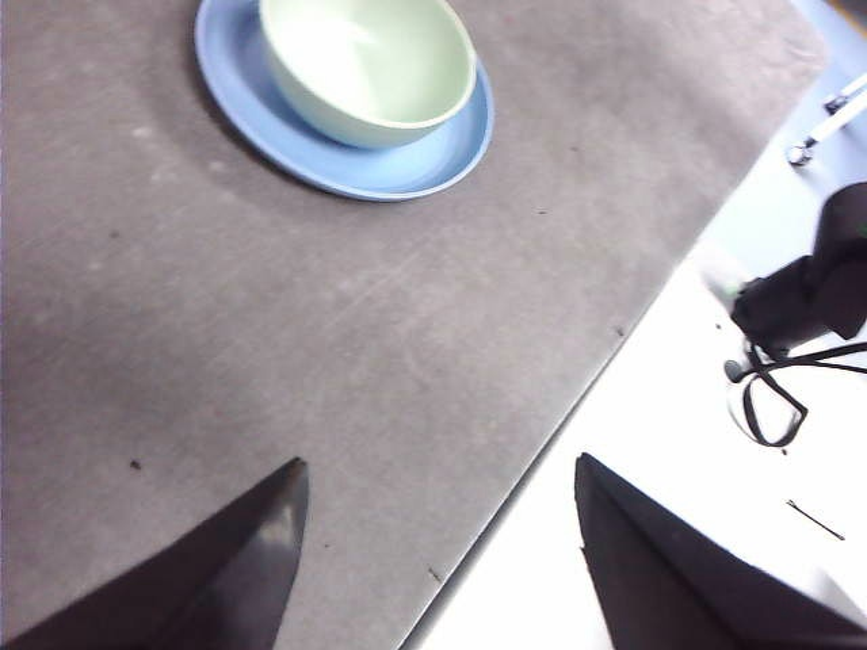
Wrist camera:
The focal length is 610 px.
Question: Which way is the bowl at pixel (374, 73), left or right of the gripper jaws?
Answer: left

Question: Compute the displacement from the fingertips to the blue plate at pixel (413, 169) in the end-effector frame. Answer in inches.
Answer: left by 0.9, up by 0.9, forward by 13.1

Question: How far forward until the jaws are level with the bowl at pixel (374, 73)? Answer in inches. Just the number.
Answer: 14.9

Question: Vertical misalignment, gripper frame, to the bowl at pixel (374, 73): how much and which way? Answer in inches.
Answer: up by 3.4

